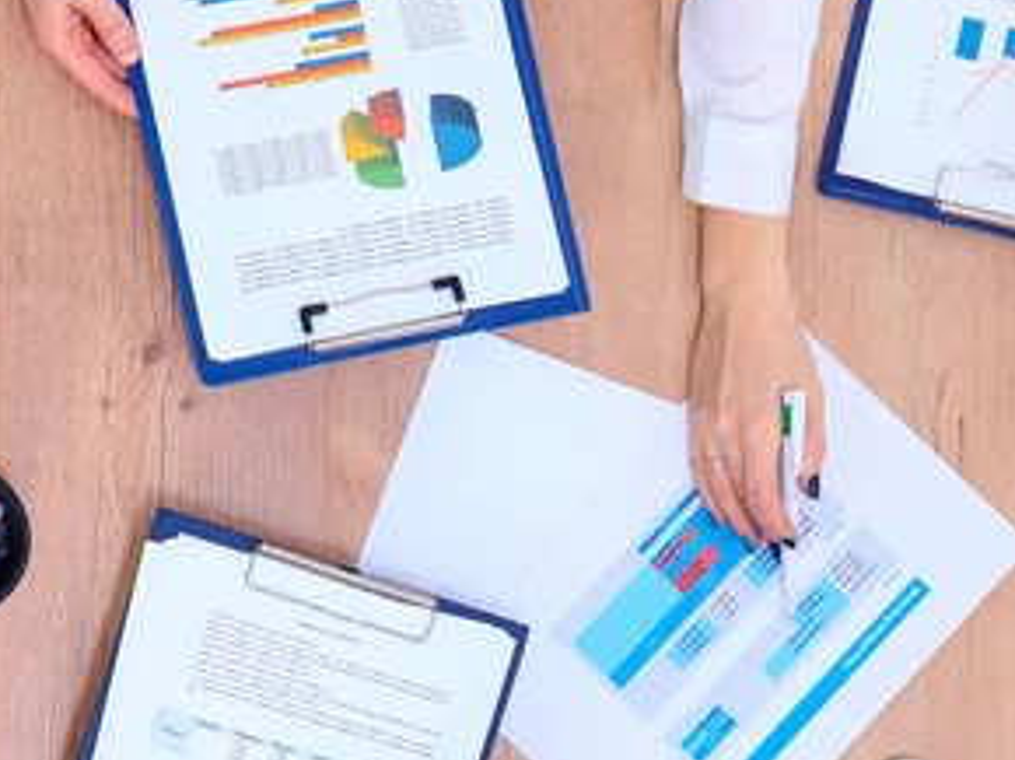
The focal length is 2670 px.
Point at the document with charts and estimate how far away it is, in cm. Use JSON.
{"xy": [684, 593], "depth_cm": 156.6}
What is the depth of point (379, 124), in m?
1.54
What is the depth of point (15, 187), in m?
1.54
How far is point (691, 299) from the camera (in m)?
1.57
